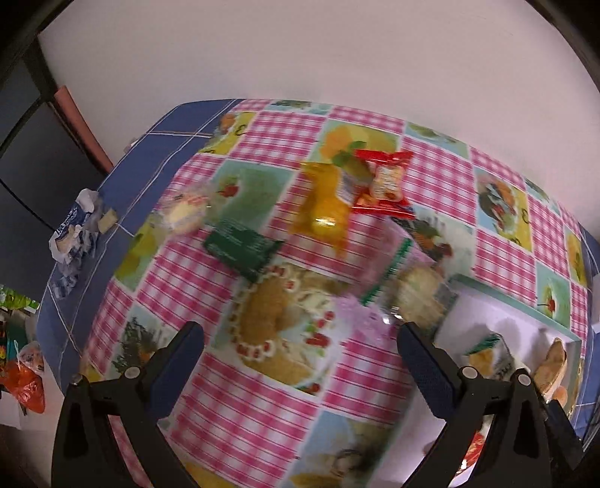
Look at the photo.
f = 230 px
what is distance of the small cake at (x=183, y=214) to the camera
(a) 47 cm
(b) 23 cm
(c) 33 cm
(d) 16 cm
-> (b)
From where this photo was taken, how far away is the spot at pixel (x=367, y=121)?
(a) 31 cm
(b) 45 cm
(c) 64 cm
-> (a)
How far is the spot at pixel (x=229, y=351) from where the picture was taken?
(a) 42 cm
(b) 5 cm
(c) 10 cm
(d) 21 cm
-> (d)
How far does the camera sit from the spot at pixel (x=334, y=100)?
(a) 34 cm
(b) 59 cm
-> (a)
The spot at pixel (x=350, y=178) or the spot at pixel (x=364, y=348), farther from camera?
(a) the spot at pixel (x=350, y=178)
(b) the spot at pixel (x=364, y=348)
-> (a)
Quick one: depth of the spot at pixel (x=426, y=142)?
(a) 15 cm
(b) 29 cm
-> (b)
